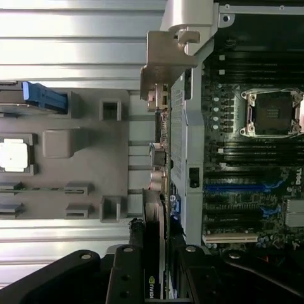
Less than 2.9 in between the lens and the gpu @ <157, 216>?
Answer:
No.
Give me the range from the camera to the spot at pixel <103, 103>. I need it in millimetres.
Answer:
Its depth is about 347 mm.
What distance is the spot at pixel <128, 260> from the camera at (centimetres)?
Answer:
The camera is 9.6 cm from the spot at pixel <128, 260>.
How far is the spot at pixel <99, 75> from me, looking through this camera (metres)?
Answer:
It's 0.385 m away.
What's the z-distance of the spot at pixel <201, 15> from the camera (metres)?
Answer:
0.221 m, roughly.
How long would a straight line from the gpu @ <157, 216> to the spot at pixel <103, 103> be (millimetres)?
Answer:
Best guess: 241 mm.
